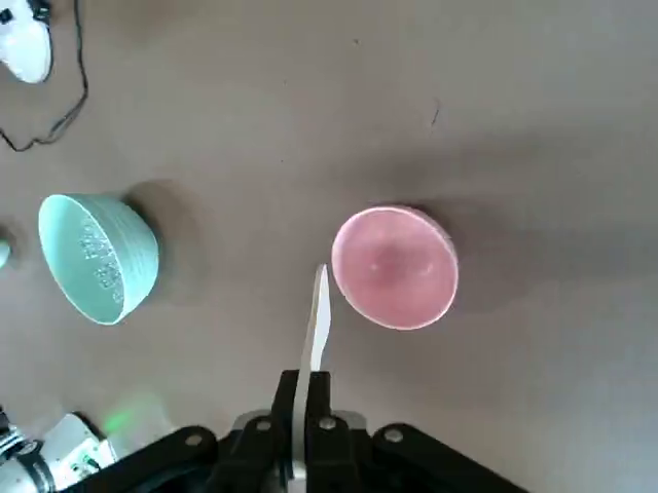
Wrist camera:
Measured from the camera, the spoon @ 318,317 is one hundred eighty-five millimetres away.
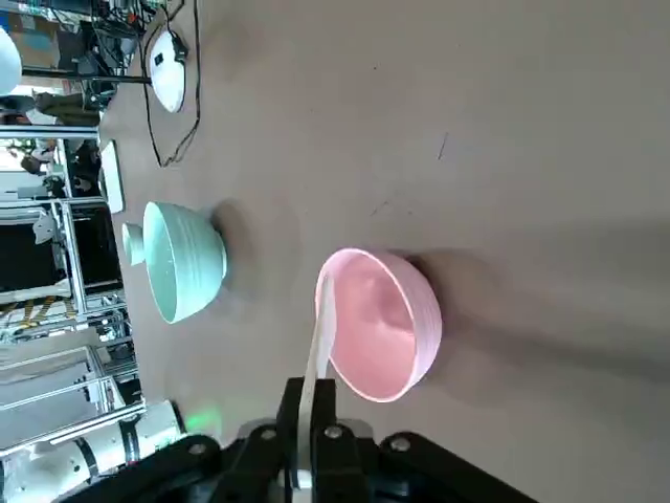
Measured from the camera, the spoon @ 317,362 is one hundred fifty-nine millimetres away.
